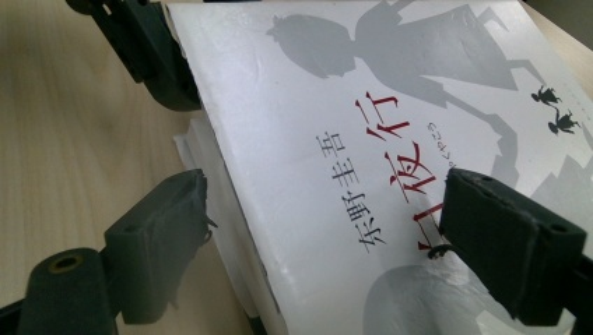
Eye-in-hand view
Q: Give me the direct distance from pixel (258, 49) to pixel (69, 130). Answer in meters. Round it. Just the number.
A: 0.12
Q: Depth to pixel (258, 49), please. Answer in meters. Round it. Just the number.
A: 0.09
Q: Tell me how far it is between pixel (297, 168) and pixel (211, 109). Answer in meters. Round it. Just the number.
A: 0.03
